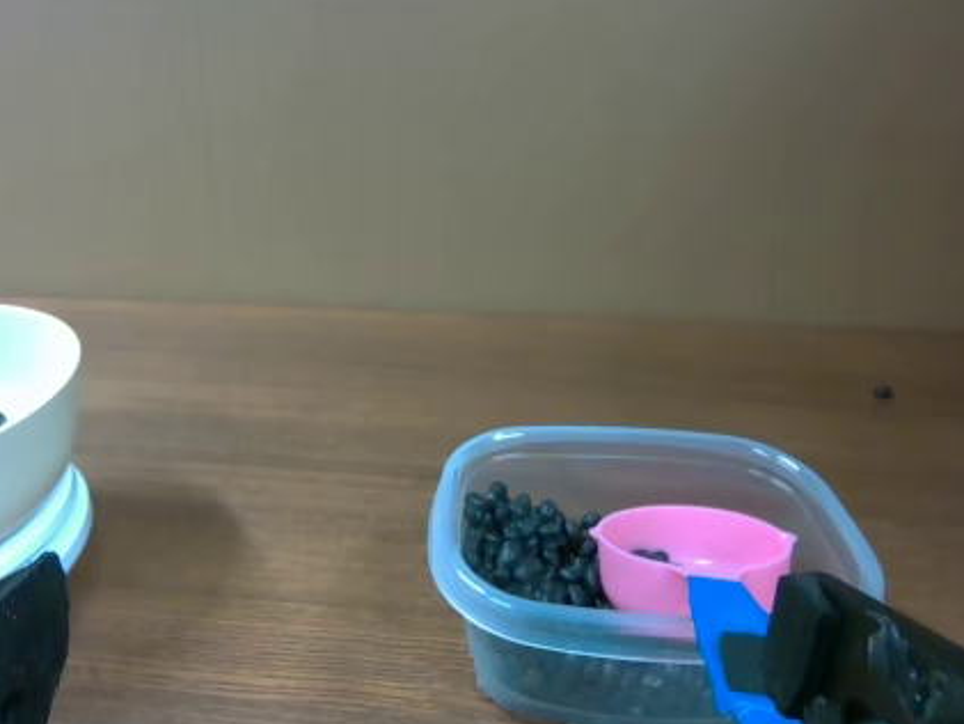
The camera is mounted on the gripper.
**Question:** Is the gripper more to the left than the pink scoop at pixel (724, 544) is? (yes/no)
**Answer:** yes

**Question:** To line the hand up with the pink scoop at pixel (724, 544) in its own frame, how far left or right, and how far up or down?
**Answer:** right: 12.4cm; down: 14.1cm

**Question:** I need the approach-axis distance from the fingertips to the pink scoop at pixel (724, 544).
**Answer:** 17.9cm

